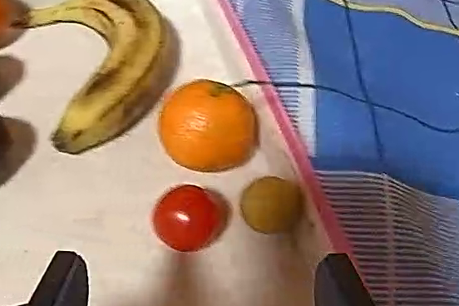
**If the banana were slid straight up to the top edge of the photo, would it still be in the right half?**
No

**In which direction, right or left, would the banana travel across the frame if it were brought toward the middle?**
Right

